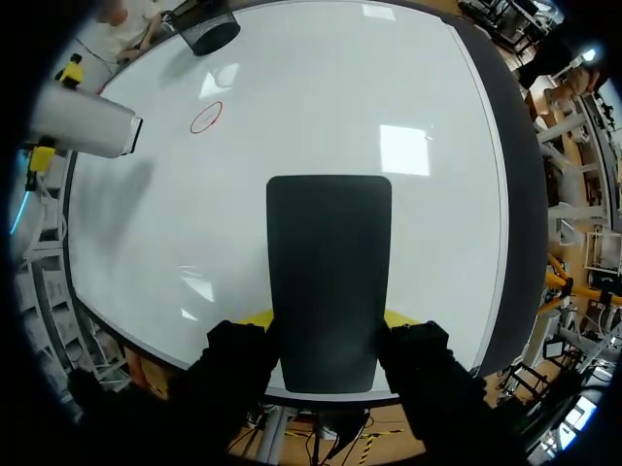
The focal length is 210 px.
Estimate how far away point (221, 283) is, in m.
0.179
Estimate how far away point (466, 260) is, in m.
0.171
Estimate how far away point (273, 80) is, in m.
0.172
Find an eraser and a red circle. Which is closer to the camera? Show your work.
Eraser: at (328, 282), depth ≈ 8.3 cm
Red circle: at (204, 118), depth ≈ 17.5 cm
Compare the depths: 8.3 < 17.5
Closer: eraser
